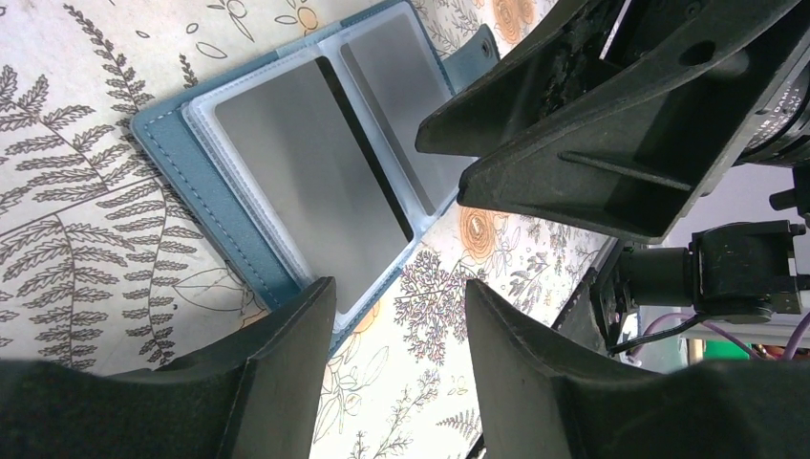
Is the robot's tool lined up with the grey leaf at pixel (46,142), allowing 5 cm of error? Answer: Nope.
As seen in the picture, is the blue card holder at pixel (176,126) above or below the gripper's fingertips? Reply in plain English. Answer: In the picture, the blue card holder at pixel (176,126) is above the gripper's fingertips.
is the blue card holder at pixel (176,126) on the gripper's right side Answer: Nope.
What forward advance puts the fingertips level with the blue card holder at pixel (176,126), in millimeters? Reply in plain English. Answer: The axial distance from the jaws to the blue card holder at pixel (176,126) is 19 mm.
